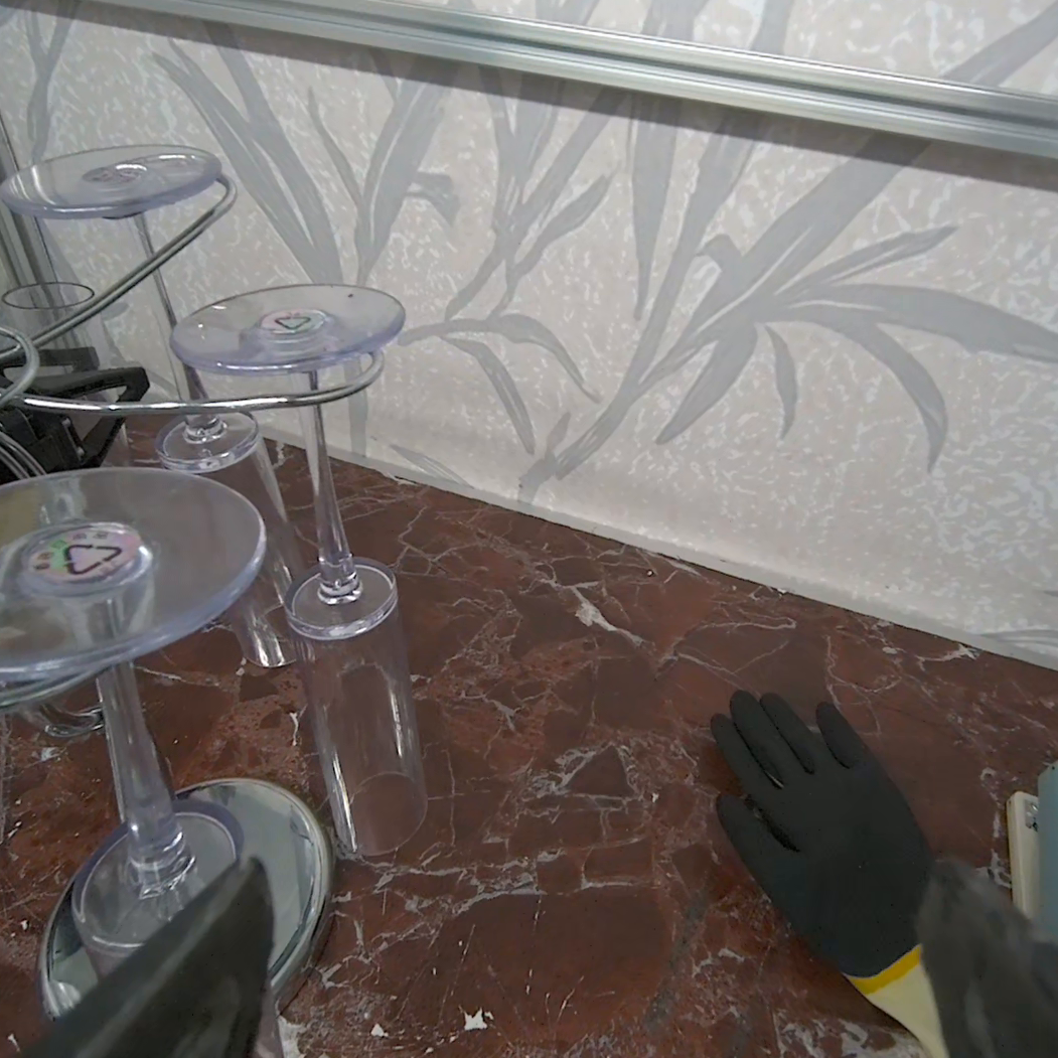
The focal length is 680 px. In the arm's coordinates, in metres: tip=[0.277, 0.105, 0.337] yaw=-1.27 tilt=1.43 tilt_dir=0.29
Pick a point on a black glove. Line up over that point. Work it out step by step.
Black glove: at (824, 834)
Spot straight below the gripper: below the picture
Gap right in the picture ~ 0.173 m
Gap up in the picture ~ 0.186 m
Picture right, in the arm's axes = (cos(yaw), sin(yaw)) = (cos(-1.27), sin(-1.27)) = (0.296, -0.955)
Picture up, in the arm's axes = (-sin(yaw), cos(yaw)) = (0.955, 0.296)
Move = gap right * picture right + gap up * picture up = 0.173 * (0.296, -0.955) + 0.186 * (0.955, 0.296) = (0.229, -0.110) m
New position = tip + move = (0.277, 0.105) + (0.229, -0.110) = (0.506, -0.005) m
Length of the move = sqrt(0.229**2 + (-0.110)**2) = 0.254 m
Already lined up (within 0.02 m)? 0.254 >= 0.02, so no
